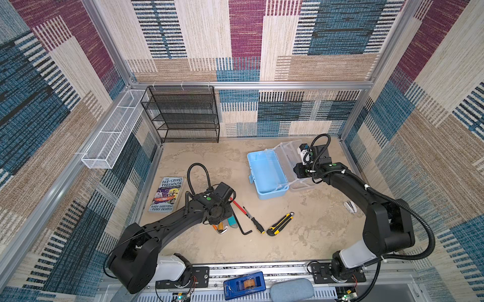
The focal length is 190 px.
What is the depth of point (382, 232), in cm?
45.1
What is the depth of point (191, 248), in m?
0.820
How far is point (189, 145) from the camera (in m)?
1.201
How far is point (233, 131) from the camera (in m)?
1.237
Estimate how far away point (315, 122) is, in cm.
120.0
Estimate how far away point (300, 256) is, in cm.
80.0
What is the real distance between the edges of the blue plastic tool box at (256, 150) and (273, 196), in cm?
28.9
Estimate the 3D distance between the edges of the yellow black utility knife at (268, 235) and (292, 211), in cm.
16.4
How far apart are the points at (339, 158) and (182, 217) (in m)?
0.994
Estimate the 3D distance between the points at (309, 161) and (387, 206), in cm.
35.1
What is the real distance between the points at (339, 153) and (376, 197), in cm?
70.1
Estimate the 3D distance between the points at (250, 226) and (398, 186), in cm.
67.0
